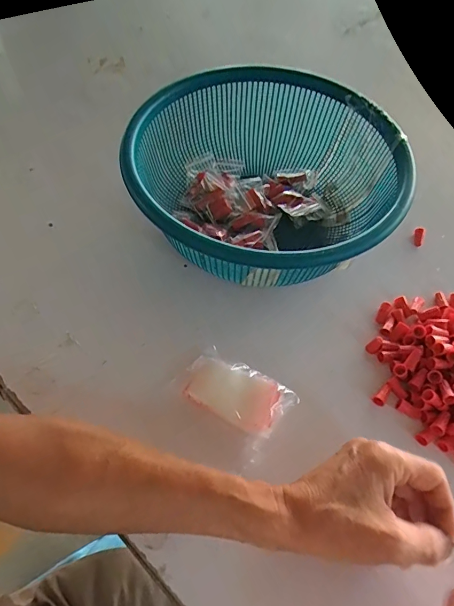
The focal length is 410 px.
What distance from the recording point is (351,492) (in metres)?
0.27

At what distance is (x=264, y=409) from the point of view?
36.2 centimetres

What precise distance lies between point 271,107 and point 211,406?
38.5 cm

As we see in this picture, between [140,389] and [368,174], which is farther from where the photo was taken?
[368,174]

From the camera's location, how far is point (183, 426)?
369 millimetres

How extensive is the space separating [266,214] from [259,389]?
221mm

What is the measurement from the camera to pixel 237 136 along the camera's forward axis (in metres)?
0.53

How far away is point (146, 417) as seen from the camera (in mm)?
373

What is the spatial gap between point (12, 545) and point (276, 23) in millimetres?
1341

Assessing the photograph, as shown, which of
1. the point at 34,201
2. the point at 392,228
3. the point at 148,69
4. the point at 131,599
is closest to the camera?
the point at 392,228

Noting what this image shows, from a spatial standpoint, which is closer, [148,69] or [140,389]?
[140,389]

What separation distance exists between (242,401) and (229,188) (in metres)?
0.27

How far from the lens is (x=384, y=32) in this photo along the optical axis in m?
0.83

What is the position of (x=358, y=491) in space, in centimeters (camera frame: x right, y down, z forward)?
(8.8, 12.6, 27.1)

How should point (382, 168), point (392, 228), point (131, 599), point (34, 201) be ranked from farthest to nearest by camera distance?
point (34, 201)
point (382, 168)
point (131, 599)
point (392, 228)

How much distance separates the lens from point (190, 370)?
1.275 ft

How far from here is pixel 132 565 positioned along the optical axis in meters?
0.42

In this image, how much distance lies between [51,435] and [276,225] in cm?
32.5

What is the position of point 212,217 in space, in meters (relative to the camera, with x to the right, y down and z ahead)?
(-0.018, -0.104, 0.495)

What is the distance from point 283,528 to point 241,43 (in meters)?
0.94

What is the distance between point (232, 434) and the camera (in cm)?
36.0

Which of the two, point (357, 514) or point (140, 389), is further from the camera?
point (140, 389)

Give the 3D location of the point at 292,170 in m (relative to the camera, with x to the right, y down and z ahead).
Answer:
(0.088, -0.178, 0.546)
